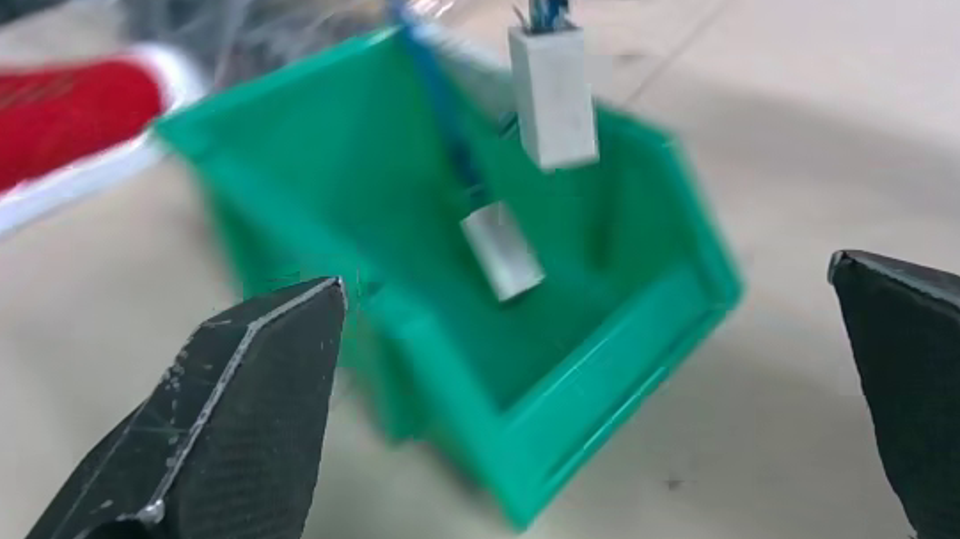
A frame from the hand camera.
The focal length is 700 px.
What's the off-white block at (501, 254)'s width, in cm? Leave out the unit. 1.9
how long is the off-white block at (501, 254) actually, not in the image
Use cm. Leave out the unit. 3.8
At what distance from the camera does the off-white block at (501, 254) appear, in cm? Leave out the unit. 27.4
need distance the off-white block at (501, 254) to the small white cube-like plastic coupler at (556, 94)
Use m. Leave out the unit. 0.103
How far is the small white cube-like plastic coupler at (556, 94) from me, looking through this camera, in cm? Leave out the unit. 18.1
